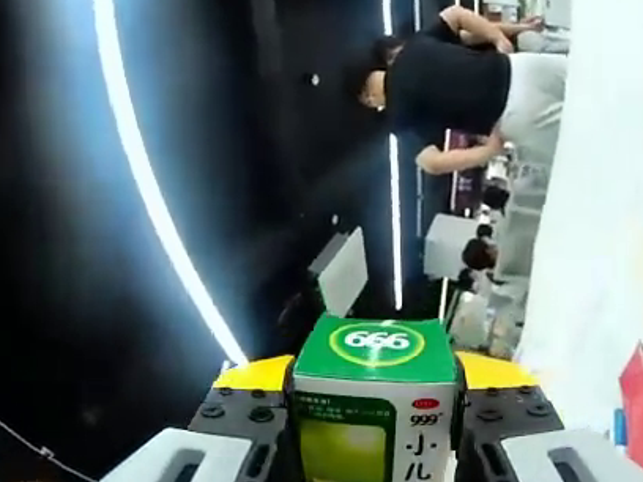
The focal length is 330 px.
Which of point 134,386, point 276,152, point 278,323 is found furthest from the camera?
point 278,323

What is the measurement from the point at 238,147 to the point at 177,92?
707 mm

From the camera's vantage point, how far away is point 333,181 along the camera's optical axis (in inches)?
138.70

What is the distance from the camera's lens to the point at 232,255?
275.8cm

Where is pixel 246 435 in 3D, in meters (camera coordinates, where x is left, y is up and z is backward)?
(0.019, -0.046, -0.069)

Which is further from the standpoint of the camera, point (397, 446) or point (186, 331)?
point (186, 331)

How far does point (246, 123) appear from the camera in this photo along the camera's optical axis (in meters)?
2.518

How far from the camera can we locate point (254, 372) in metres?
0.098

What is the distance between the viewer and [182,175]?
87.28 inches

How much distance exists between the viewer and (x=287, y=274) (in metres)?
3.347

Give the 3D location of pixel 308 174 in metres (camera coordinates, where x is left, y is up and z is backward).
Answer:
(0.135, 0.650, -3.218)

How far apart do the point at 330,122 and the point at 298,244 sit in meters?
1.287

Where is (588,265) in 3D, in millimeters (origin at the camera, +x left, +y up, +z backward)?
(-357, -43, -346)

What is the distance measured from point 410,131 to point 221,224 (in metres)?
1.717

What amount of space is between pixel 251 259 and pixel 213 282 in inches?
16.94

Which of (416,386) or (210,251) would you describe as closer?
(416,386)

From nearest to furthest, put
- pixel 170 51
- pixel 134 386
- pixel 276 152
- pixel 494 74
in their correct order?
pixel 494 74 → pixel 170 51 → pixel 134 386 → pixel 276 152

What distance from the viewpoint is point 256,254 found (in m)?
2.967

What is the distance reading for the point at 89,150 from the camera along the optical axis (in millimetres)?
1607

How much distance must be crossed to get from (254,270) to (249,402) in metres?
2.975

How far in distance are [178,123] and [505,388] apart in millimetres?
2401

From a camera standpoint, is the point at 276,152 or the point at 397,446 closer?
the point at 397,446

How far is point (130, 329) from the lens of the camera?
207.9 cm
